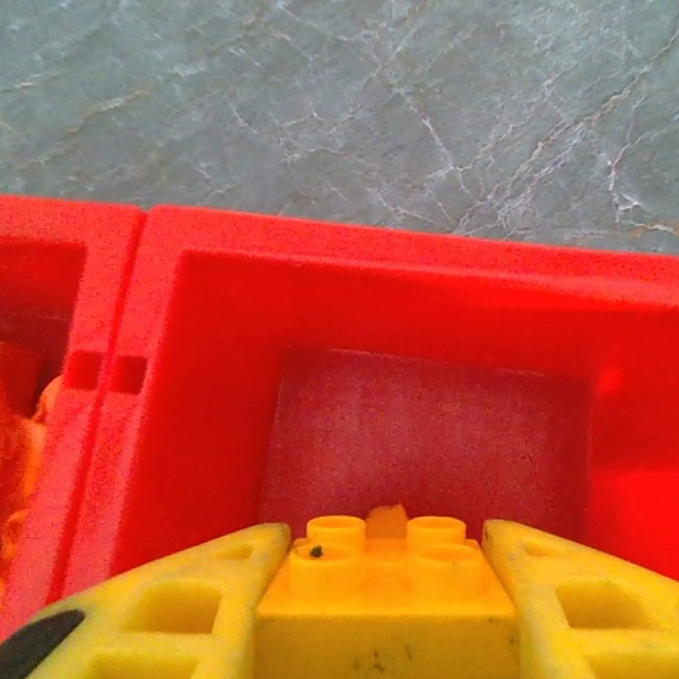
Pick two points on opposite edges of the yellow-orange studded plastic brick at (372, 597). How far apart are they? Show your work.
Physical size ≈ 3.1 cm
Endpoints: (263, 597), (508, 597)
Apparent size = 508 - 263 = 245 px
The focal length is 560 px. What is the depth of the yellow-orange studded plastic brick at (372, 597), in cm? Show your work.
Depth = focal length × physical size / apparent size = 560 × 3.1 / 245 = 7.1 cm
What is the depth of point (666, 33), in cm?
20.0
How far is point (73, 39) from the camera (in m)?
0.221
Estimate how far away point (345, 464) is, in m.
0.174
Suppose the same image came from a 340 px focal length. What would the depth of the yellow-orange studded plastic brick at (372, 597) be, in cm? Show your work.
Depth = focal length × physical size / apparent size = 340 × 3.1 / 245 = 4.3 cm
